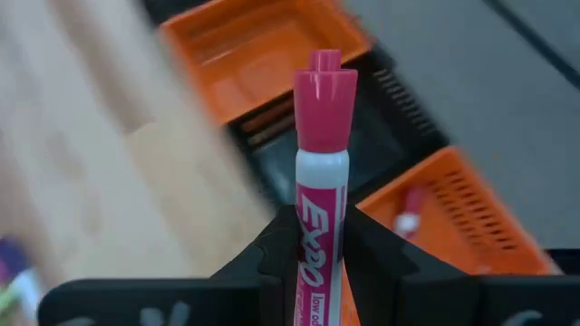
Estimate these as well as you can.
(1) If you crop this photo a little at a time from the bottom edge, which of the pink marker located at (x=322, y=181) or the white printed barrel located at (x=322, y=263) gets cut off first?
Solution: the white printed barrel
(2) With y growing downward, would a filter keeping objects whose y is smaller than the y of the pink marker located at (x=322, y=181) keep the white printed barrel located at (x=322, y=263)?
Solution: no
